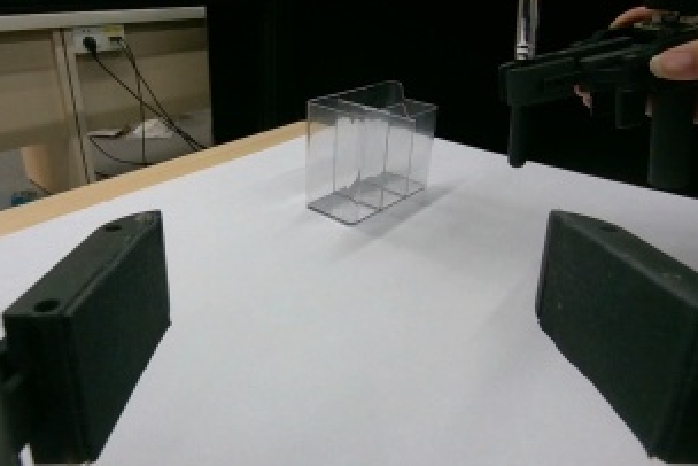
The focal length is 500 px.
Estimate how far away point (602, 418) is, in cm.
26.1
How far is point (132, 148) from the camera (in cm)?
216.9
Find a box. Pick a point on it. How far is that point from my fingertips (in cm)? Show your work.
Where the fingertips would meet: at (356, 237), depth ≈ 11.4 cm
Box: at (370, 127), depth ≈ 41.5 cm
Ahead = object depth − fingertip depth = 41.5 − 11.4 = 30.1 cm
Right of the fingertips ≈ 3.7 cm
Down from the fingertips ≈ -7.2 cm
Straight-line distance = √(ahead² + right² + down²) = √(30.1² + 3.7² + (-7.2)²) = 31.2 cm
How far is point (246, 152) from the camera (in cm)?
64.3
